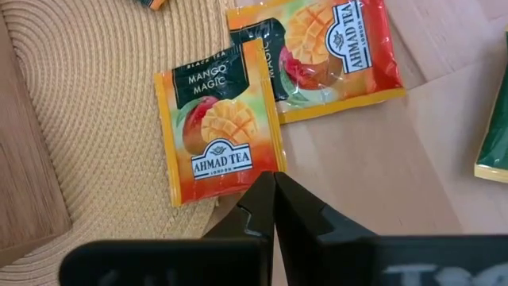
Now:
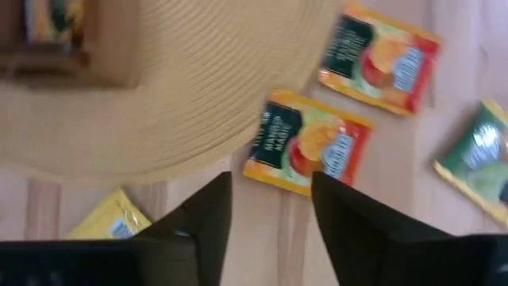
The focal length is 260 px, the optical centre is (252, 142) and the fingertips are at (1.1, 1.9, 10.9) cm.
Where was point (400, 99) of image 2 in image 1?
[366, 82]
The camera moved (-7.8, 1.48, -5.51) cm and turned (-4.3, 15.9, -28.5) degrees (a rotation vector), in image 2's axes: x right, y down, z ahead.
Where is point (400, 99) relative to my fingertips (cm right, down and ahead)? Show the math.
Match in image 1: (366, 82)
Lens distortion: small
Corrected for the turn = (366, 82) rotated by (4.3, -15.9, 28.5) degrees = (309, 109)
Parallax in x = 309 - 400 = -91 px
Pixels from centre = 309 - 252 = 57 px
Depth = (focal length * move right - pixels from centre * move ahead) / parallax = (260 * (-7.8) - 57 * (-5.51)) / (-91) = (-2028 - (-314.07)) / (-91) = -1713.93 / (-91) = 18.8 cm
Right of the camera: about 10.8 cm
Down from the camera: about -3.2 cm
Offset = (right, down, depth) - fingertips = (10.8, -3.2, 18.8) - (1.1, 1.9, 10.9) = (9.7, -5.1, 7.9) cm
Between the fingers? no
